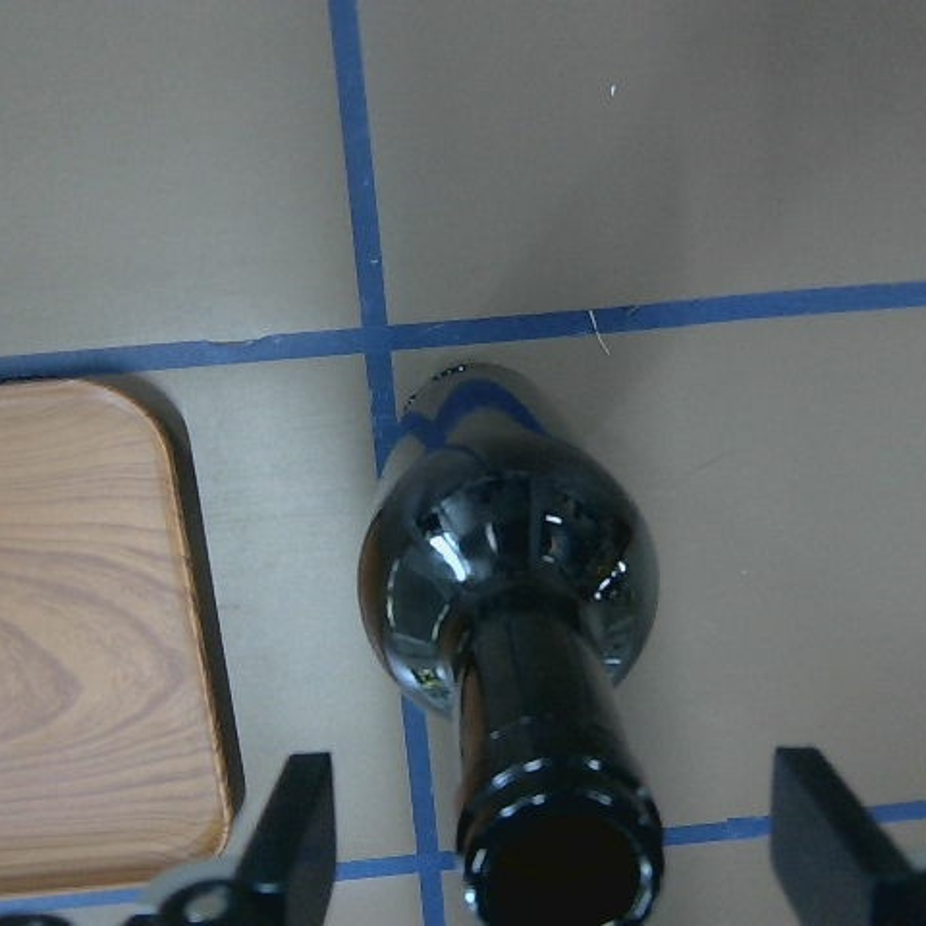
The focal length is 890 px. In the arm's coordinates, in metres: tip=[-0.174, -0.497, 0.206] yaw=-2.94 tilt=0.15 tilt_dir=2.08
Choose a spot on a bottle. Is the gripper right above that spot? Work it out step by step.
Bottle: pixel (502, 560)
Spot straight below the gripper: (486, 480)
Offset right in the image ≈ -0.005 m
Offset up in the image ≈ 0.030 m, after correcting for the viewing angle (in raw pixels, the point is below the landing spot)
Image right, in the arm's axes = (cos(yaw), sin(yaw)) = (cos(-2.94), sin(-2.94)) = (-0.980, -0.200)
Image up, in the arm's axes = (-sin(yaw), cos(yaw)) = (0.200, -0.980)
Move = offset right * image right + offset up * image up = -0.005 * (-0.980, -0.200) + 0.030 * (0.200, -0.980) = (0.011, -0.028) m
New position = tip + move = (-0.174, -0.497) + (0.011, -0.028) = (-0.163, -0.525) m
Length of the move = sqrt(0.011^2 + (-0.028)^2) = 0.030 m
Lined up (within 0.02 m)? 0.030 >= 0.02, so no
